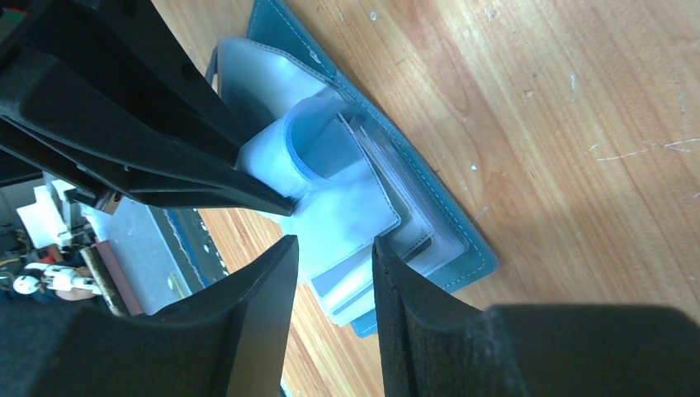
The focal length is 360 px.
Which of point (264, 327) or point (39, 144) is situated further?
point (39, 144)

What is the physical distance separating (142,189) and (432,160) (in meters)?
0.134

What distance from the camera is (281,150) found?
144 mm

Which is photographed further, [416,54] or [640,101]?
[416,54]

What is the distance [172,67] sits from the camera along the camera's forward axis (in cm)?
14.3

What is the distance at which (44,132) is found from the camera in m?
0.107

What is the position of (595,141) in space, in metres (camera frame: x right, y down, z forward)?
(0.071, -0.016, 0.101)

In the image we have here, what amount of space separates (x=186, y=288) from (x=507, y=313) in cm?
44.4

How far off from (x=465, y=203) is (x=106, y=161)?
147 mm

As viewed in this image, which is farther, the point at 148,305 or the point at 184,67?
the point at 148,305

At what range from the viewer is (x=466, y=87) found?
0.396 feet

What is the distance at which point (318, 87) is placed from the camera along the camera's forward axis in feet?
0.504

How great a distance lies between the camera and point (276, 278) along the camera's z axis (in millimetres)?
106

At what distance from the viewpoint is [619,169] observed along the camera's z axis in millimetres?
99

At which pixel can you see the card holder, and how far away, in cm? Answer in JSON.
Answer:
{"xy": [363, 165], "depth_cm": 15.0}

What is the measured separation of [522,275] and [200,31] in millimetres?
227

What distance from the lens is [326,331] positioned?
237 mm

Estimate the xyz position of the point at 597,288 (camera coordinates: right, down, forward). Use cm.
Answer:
(8.1, 3.0, 11.3)
